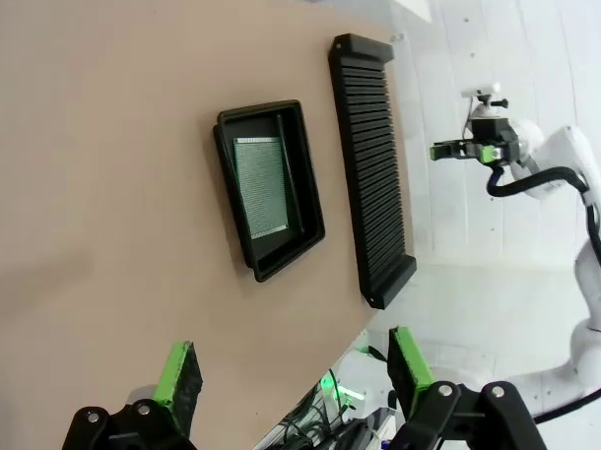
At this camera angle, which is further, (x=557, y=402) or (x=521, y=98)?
(x=521, y=98)

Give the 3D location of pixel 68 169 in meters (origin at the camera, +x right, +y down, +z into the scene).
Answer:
(-0.185, -0.045, 0.240)

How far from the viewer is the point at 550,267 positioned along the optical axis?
4.621 ft

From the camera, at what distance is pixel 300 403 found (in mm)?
734

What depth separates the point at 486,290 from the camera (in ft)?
5.356

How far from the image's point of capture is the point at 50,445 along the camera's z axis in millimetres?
211

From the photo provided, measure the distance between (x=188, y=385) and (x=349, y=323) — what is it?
52.3cm

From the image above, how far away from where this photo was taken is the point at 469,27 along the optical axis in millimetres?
1322

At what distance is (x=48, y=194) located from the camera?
0.228 metres

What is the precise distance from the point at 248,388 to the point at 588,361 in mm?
627

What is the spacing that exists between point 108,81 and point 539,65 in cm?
163.3

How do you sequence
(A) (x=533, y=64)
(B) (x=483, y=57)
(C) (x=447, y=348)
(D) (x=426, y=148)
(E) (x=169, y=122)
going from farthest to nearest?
(C) (x=447, y=348), (D) (x=426, y=148), (B) (x=483, y=57), (A) (x=533, y=64), (E) (x=169, y=122)

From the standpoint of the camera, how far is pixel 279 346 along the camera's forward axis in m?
0.459

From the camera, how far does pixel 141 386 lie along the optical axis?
29.4 centimetres

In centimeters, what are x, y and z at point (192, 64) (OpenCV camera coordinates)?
(-11.1, -16.6, 33.1)

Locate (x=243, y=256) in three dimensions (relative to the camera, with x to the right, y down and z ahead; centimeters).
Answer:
(-6.5, 3.6, 40.2)

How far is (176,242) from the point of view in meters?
0.329

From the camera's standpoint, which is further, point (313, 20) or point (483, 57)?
point (483, 57)

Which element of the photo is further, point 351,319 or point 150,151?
point 351,319

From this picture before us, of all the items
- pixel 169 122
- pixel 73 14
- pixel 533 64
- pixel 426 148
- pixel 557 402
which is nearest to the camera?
pixel 73 14

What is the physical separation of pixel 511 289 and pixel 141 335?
1753 millimetres

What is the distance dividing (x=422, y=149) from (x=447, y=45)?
0.529 m

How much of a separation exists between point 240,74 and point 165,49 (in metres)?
0.104
